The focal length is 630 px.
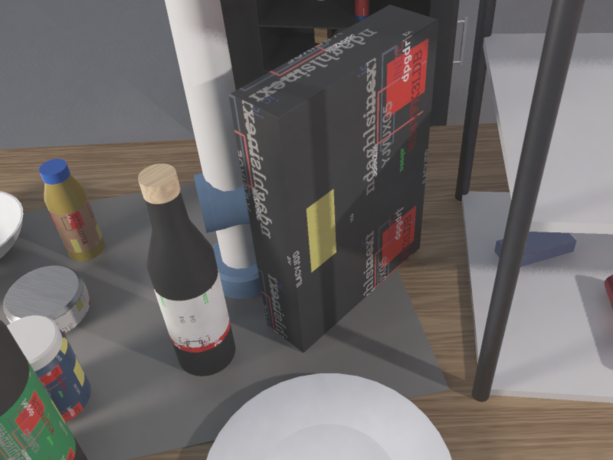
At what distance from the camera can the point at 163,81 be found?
2.519 metres

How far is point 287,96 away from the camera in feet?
1.562

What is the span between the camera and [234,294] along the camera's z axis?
0.697 meters

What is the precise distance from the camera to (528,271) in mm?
699

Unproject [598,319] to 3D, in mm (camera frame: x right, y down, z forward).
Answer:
(298, 91, 645)

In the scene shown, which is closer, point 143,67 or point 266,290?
point 266,290

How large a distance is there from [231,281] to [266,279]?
0.266 feet

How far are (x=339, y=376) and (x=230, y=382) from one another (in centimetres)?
10.9

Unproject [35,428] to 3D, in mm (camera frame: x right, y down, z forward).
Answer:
(-203, 148, 474)

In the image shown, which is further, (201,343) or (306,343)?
(306,343)

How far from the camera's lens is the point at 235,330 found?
2.211ft

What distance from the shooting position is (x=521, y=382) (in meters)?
0.597

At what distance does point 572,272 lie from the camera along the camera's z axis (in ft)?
2.275

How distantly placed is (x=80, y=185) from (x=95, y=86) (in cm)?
196.6

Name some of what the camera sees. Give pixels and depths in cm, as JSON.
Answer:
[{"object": "can", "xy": [49, 297], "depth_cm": 67.8}, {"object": "bottle", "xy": [185, 277], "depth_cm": 53.9}, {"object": "box", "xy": [337, 168], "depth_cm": 54.0}]

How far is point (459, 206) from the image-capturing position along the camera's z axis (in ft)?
2.620

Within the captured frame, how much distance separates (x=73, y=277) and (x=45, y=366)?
0.161 m

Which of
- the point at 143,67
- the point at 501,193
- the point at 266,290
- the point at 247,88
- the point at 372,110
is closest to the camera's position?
the point at 247,88
